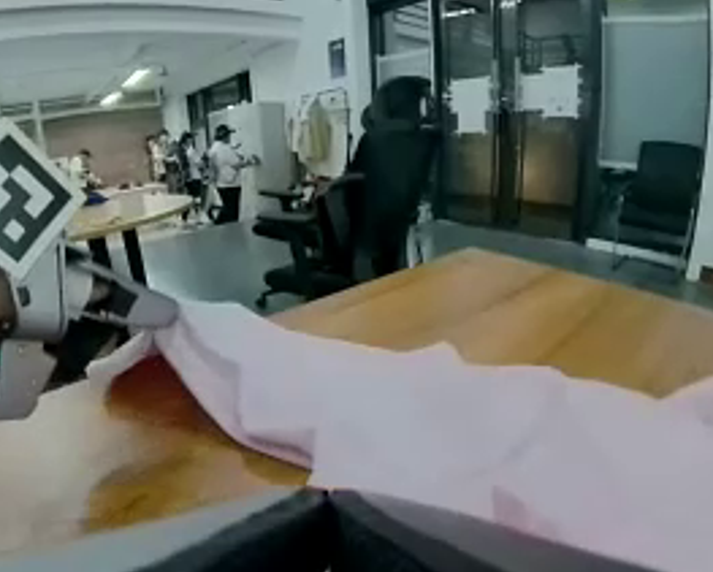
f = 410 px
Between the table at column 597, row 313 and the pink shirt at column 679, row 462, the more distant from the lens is the table.
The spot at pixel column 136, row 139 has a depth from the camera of 5869mm.
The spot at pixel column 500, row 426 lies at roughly 280mm from the camera.
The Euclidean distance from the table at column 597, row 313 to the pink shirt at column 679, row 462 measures 267mm.
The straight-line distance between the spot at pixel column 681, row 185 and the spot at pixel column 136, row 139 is 6995mm.
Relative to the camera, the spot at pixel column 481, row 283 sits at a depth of 579mm.
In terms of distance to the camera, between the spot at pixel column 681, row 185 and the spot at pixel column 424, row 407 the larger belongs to the spot at pixel column 681, row 185.
